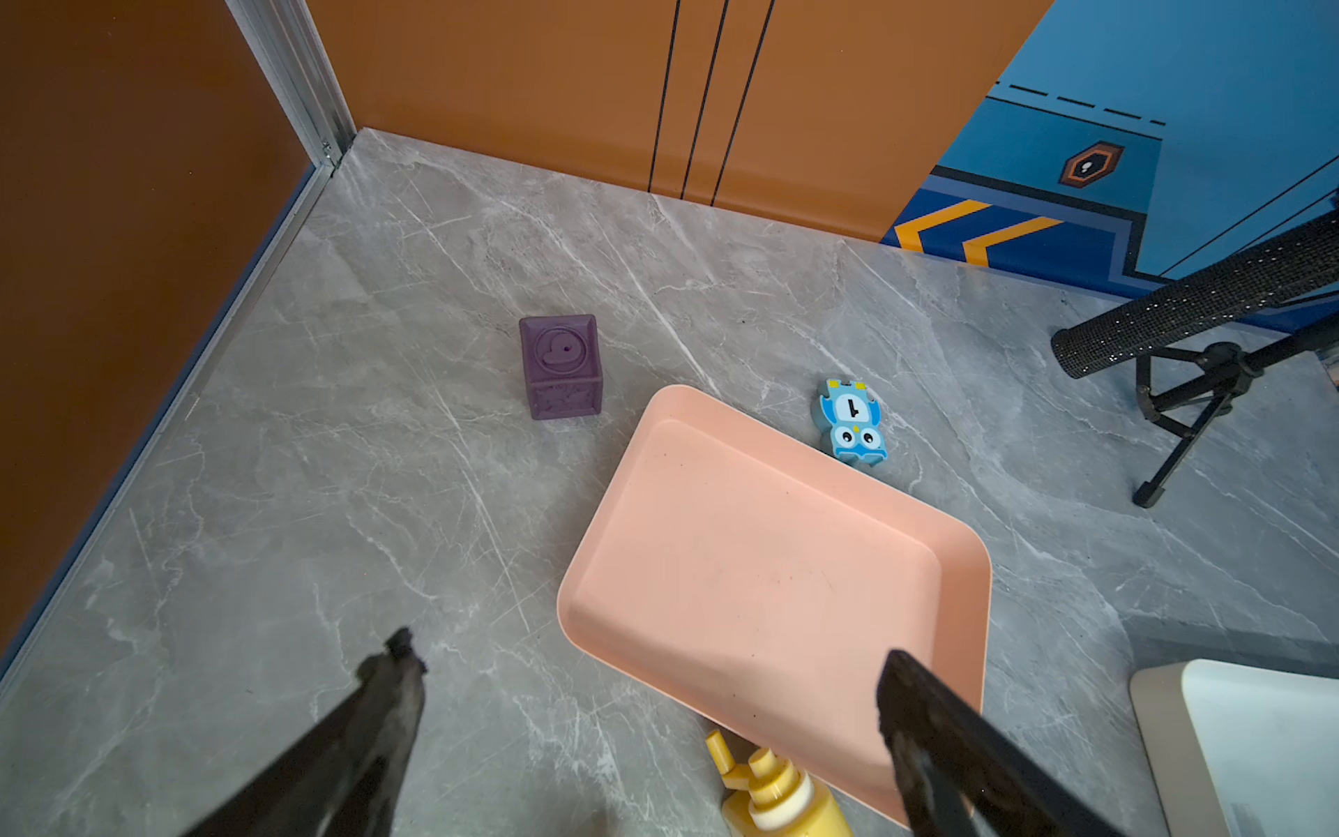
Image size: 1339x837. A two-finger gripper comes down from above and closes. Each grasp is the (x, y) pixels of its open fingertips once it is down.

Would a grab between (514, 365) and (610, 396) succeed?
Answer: Yes

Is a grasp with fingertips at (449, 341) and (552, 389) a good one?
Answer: No

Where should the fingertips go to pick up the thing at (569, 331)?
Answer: [[513, 375], [610, 368]]

